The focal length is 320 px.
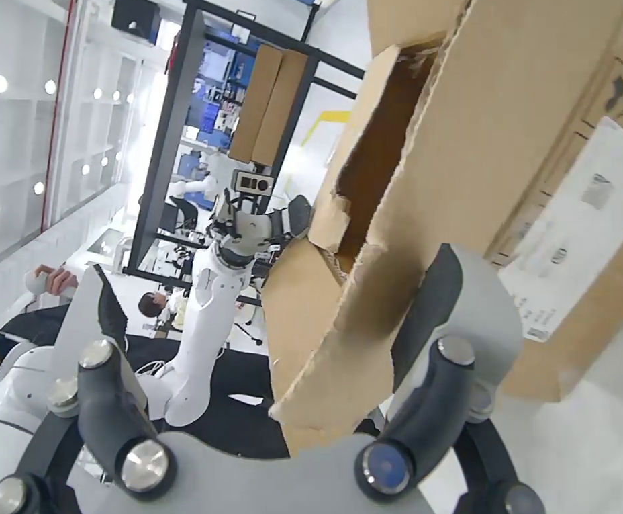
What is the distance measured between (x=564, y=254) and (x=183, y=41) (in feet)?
2.772

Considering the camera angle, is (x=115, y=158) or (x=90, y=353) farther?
(x=115, y=158)

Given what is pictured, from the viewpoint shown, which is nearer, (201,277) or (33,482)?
(33,482)

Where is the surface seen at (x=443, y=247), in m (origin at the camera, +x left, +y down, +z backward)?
(-0.039, -0.002, -0.101)

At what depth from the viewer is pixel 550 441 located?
28.7 centimetres

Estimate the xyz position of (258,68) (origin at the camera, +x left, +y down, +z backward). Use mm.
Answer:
(136, -477, -788)

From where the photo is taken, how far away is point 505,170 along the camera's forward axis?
144 mm

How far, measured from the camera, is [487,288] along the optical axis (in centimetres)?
8.9

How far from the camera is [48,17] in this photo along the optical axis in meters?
3.478

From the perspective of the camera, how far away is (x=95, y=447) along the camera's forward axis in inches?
2.44

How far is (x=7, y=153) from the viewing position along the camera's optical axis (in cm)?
366.2

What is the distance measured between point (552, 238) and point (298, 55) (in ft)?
2.578

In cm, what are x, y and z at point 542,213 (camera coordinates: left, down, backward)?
(-13.0, -2.3, -19.0)

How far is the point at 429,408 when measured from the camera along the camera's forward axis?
0.072 metres

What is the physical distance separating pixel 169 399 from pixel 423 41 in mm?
707

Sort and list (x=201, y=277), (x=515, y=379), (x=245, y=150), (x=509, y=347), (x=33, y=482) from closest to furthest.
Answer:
(x=33, y=482), (x=509, y=347), (x=515, y=379), (x=201, y=277), (x=245, y=150)

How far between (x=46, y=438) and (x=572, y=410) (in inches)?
13.80

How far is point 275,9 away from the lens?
9.799 ft

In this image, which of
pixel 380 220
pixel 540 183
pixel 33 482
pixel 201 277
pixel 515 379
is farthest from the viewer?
pixel 201 277

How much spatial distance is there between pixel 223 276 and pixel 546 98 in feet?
1.604

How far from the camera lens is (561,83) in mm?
137

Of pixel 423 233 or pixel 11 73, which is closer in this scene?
pixel 423 233

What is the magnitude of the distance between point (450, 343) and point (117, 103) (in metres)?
6.027
